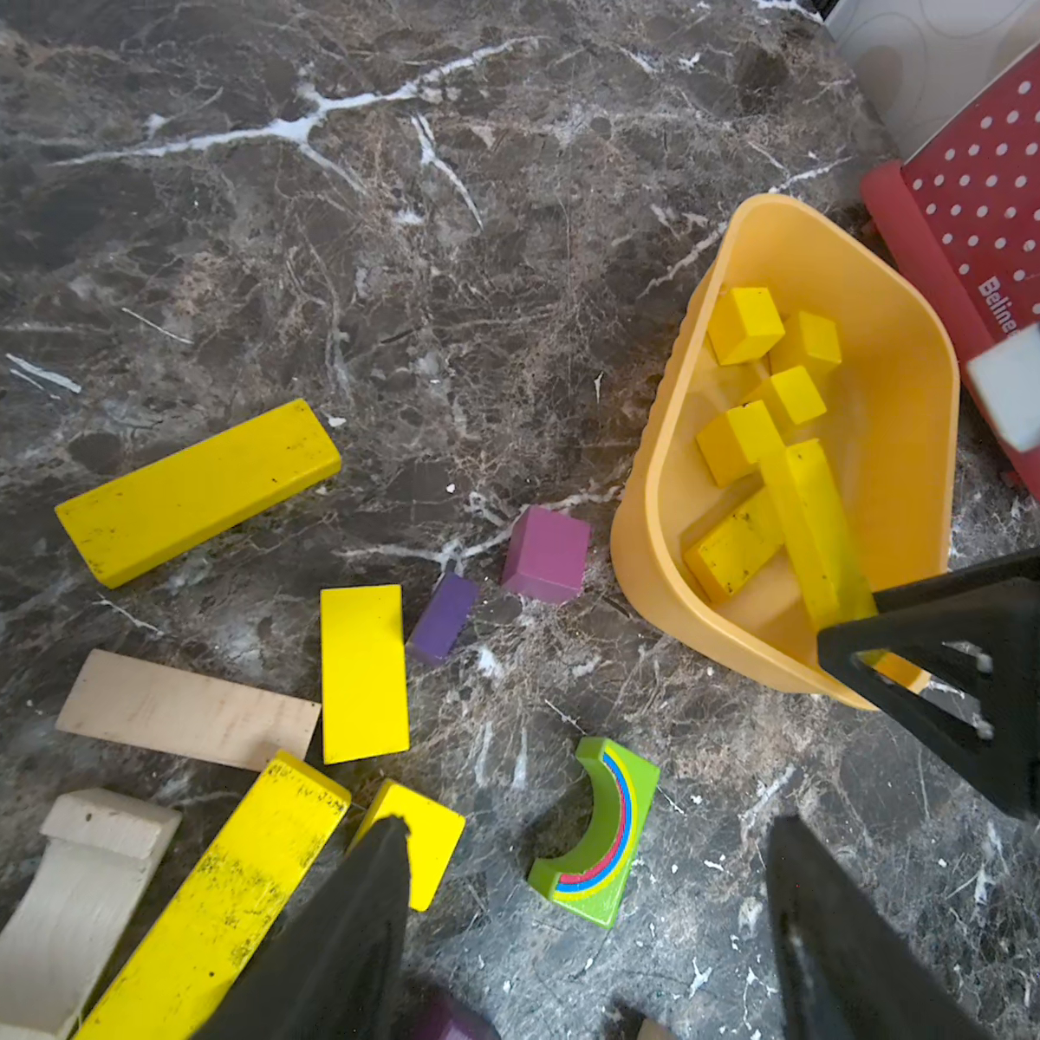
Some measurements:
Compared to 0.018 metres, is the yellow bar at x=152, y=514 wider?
Yes

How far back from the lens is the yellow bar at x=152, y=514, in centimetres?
~21.0 centimetres

